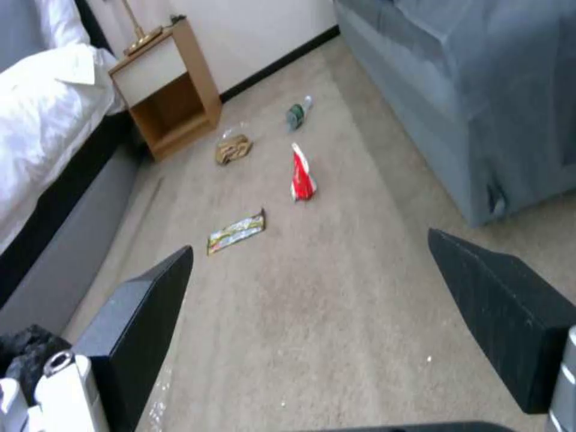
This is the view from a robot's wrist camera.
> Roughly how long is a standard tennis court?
A standard tennis court is about 23.8 metres long.
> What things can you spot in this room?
A bed, a nightstand, a covered piece of furniture, some litter and gripper fingers
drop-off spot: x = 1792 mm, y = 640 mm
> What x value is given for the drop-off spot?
1792 mm
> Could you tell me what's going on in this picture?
A robot's gripper is held over a bedroom floor where a few pieces of litter lie between a bed and something draped in grey fabric.
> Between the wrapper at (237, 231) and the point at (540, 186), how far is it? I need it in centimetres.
Roughly 72.7 centimetres.
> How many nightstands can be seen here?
There is one nightstand.
